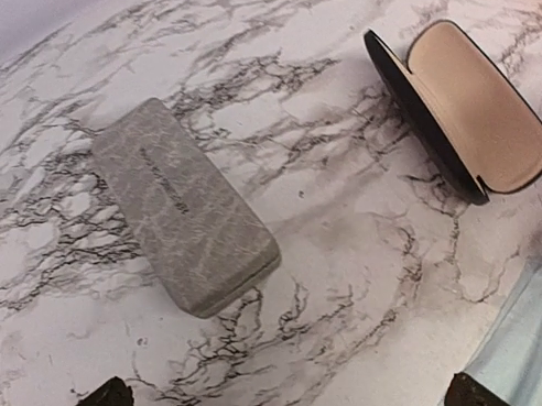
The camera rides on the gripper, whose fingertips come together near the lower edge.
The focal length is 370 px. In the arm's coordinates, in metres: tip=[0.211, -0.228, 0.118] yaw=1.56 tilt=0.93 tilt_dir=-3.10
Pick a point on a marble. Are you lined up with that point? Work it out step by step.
Marble: at (327, 366)
Where the gripper would land, going straight down: (304, 397)
Offset right in the picture ≈ 0.014 m
Offset up in the picture ≈ 0.018 m
Picture right, in the arm's axes = (cos(yaw), sin(yaw)) = (cos(1.56), sin(1.56)) = (0.011, 1.000)
Picture up, in the arm's axes = (-sin(yaw), cos(yaw)) = (-1.000, 0.011)
Move = offset right · picture right + offset up · picture up = 0.014 · (0.011, 1.000) + 0.018 · (-1.000, 0.011) = (-0.018, 0.014) m
Goal = tip + move = (0.211, -0.228) + (-0.018, 0.014) = (0.193, -0.214) m
Distance to move = √((-0.018)² + 0.014²) = 0.023 m
Lined up (within 0.02 m)? 0.023 ≥ 0.02, so no
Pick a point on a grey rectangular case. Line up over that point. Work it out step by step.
Grey rectangular case: at (207, 245)
Where the gripper would land, going straight down: (304, 397)
Offset right in the picture ≈ -0.049 m
Offset up in the picture ≈ 0.080 m
Picture right, in the arm's axes = (cos(yaw), sin(yaw)) = (cos(1.56), sin(1.56)) = (0.011, 1.000)
Picture up, in the arm's axes = (-sin(yaw), cos(yaw)) = (-1.000, 0.011)
Move = offset right · picture right + offset up · picture up = -0.049 · (0.011, 1.000) + 0.080 · (-1.000, 0.011) = (-0.081, -0.048) m
Goal = tip + move = (0.211, -0.228) + (-0.081, -0.048) = (0.130, -0.276) m
Distance to move = √((-0.081)² + (-0.048)²) = 0.094 m
Lined up before the move (within 0.02 m)? 0.094 ≥ 0.02, so no
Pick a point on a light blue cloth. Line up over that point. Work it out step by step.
Light blue cloth: at (528, 352)
Where the gripper would land, going straight down: (304, 397)
Offset right in the picture ≈ 0.139 m
Offset up in the picture ≈ 0.012 m
Picture right, in the arm's axes = (cos(yaw), sin(yaw)) = (cos(1.56), sin(1.56)) = (0.011, 1.000)
Picture up, in the arm's axes = (-sin(yaw), cos(yaw)) = (-1.000, 0.011)
Move = offset right · picture right + offset up · picture up = 0.139 · (0.011, 1.000) + 0.012 · (-1.000, 0.011) = (-0.010, 0.139) m
Goal = tip + move = (0.211, -0.228) + (-0.010, 0.139) = (0.201, -0.089) m
Distance to move = √((-0.010)² + 0.139²) = 0.139 m
Lined up before the move (within 0.02 m)? 0.139 ≥ 0.02, so no
